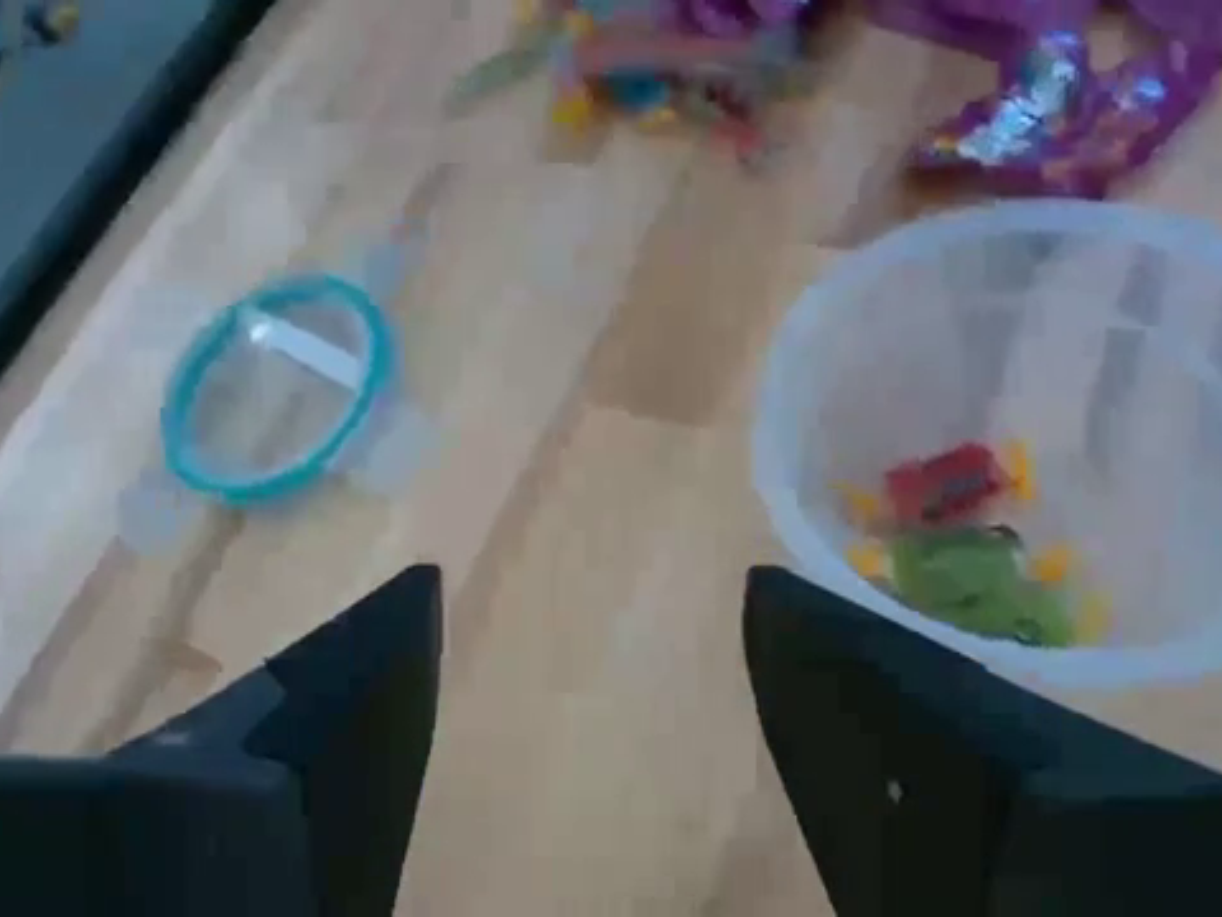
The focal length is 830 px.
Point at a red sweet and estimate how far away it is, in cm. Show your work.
Pixel: (940, 487)
Edge pixels: (892, 504), (1004, 468)
Size in pixels = √((1004 − 892)² + (504 − 468)²) = 118 px
Actual size ≈ 3.1 cm
Depth = focal length × actual size ÷ size in pixels = 830 × 3.1 ÷ 118 = 21.8 cm
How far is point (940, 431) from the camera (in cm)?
23.1
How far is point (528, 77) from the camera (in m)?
0.383
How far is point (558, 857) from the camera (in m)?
0.224
